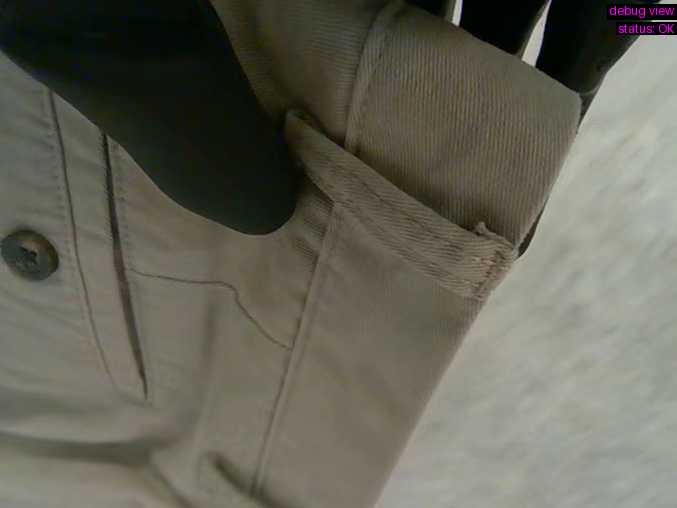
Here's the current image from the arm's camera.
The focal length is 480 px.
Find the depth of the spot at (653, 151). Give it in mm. 585mm
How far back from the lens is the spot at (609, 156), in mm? 609mm
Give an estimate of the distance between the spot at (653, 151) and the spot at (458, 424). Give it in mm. 436mm
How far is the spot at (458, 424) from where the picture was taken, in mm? 666mm
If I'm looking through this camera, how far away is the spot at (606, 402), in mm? 582mm
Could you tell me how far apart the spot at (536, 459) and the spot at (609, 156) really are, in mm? 402mm
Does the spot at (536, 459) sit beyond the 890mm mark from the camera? nope
